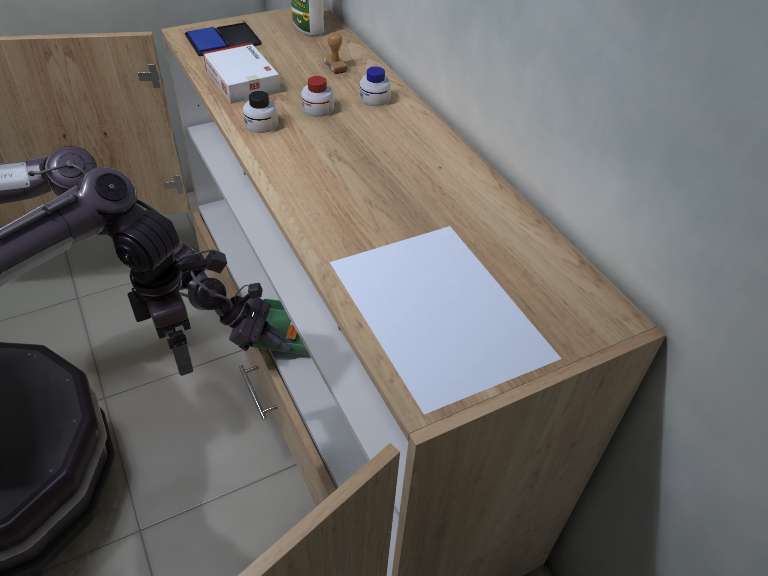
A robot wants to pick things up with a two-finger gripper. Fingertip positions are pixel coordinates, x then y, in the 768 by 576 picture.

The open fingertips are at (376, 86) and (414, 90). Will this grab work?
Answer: No

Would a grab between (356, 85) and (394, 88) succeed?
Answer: Yes

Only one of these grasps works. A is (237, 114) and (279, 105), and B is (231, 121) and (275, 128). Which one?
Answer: A

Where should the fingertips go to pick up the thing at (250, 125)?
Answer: [[238, 110], [282, 115]]

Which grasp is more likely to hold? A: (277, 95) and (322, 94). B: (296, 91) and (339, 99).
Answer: B

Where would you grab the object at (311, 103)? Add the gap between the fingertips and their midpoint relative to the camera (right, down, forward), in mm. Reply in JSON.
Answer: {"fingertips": [[294, 97], [339, 96]], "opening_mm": 86, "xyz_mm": [-128, -367, 1271]}

